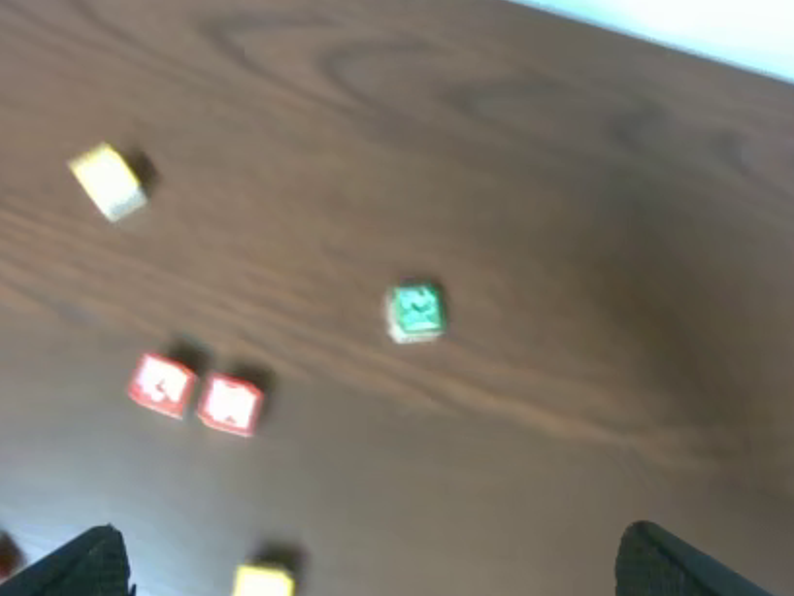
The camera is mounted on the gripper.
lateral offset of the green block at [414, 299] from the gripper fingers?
Probably 33 mm right.
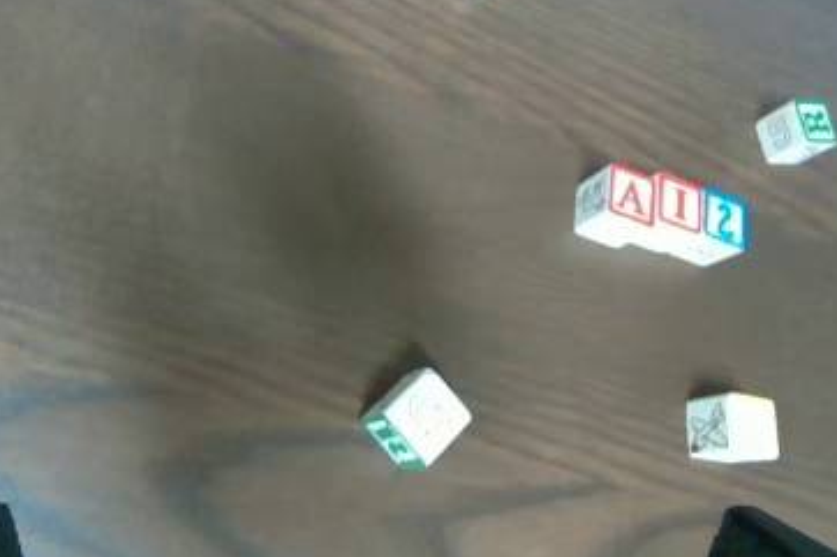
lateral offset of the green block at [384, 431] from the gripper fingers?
Probably 12 mm right.
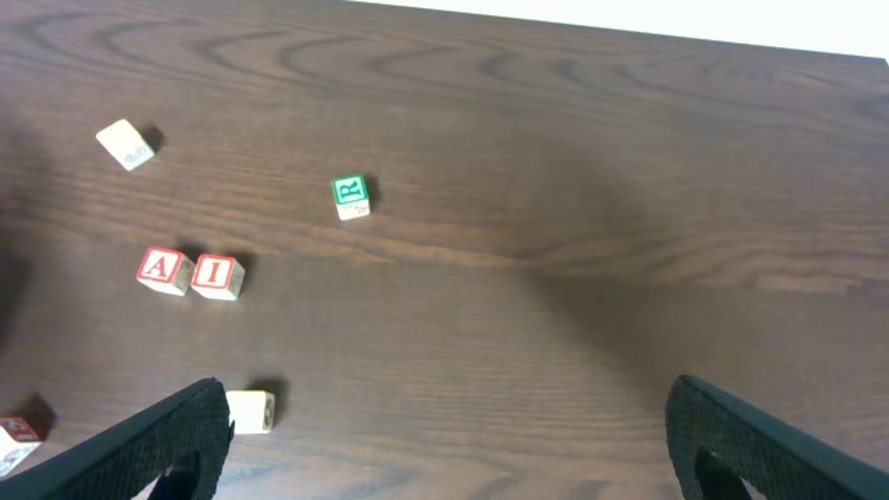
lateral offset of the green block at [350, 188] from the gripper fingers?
Probably 87 mm left.
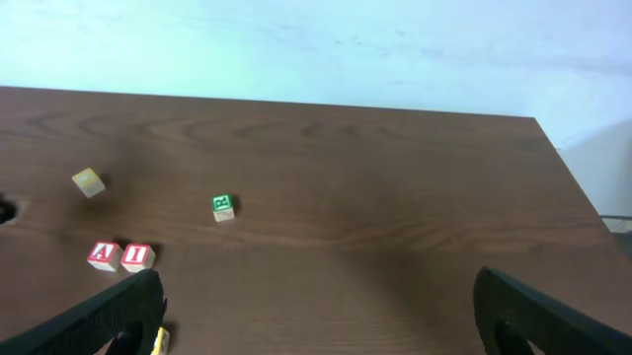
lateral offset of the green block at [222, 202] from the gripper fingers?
Probably 146 mm left.
